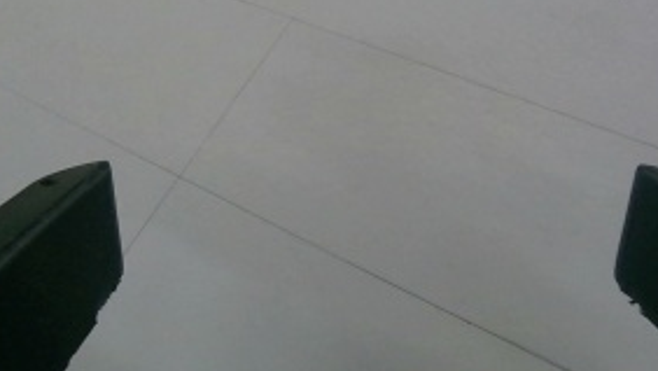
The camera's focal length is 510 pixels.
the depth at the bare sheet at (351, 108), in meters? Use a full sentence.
Seen from the camera, the bare sheet at (351, 108) lies at a depth of 0.215 m.
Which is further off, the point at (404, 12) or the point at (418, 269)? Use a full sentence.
Of the point at (404, 12) and the point at (418, 269), the one farther from the camera is the point at (404, 12).
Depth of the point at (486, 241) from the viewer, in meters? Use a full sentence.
From the lens, the point at (486, 241) is about 0.188 m away.
